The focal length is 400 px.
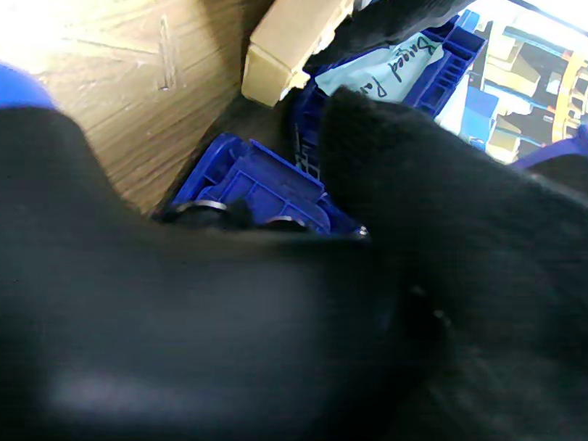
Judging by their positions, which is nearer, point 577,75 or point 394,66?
point 394,66

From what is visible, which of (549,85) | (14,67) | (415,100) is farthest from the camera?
(549,85)

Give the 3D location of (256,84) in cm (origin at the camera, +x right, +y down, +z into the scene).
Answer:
(-3.0, -10.7, 30.6)

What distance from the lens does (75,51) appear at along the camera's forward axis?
16.2cm

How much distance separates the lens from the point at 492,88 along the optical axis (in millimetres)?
964

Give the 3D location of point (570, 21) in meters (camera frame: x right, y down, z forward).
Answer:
(0.681, -0.498, 1.058)

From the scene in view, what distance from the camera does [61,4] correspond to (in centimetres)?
14.4

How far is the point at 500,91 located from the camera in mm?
959

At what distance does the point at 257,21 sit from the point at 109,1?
0.481ft

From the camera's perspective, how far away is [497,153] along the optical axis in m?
0.841

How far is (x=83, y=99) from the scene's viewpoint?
7.16 inches

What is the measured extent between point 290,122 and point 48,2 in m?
0.347

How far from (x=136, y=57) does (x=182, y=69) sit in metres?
0.044

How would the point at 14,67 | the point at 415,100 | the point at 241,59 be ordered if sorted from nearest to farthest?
the point at 14,67
the point at 241,59
the point at 415,100

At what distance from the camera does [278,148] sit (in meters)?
0.503

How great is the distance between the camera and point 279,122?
1.502 ft

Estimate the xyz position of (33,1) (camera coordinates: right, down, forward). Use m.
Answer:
(-0.098, -0.083, 0.133)

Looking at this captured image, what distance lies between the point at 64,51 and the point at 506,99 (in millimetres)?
991

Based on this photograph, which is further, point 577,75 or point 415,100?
point 577,75

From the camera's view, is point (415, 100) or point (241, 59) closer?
point (241, 59)

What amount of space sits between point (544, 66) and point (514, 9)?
8.05 inches

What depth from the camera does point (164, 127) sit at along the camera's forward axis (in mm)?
257

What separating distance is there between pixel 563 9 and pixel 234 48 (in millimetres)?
1157
